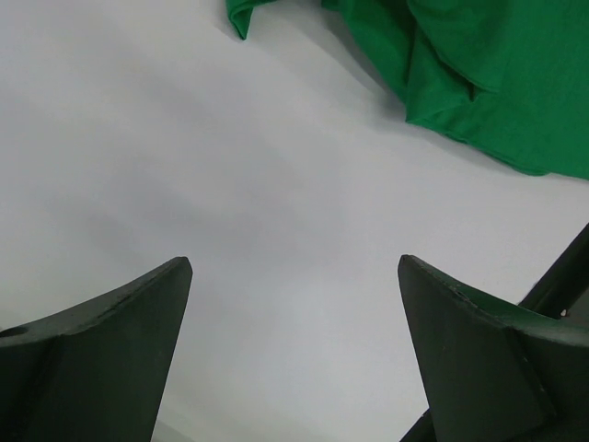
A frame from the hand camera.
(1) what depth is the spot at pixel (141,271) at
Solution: About 24.8 centimetres
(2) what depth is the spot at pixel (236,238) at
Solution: About 24.9 centimetres
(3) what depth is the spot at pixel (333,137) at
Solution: About 24.0 centimetres
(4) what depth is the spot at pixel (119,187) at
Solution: About 23.5 centimetres
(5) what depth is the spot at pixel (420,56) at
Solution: About 19.5 centimetres
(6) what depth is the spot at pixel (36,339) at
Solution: About 6.7 centimetres
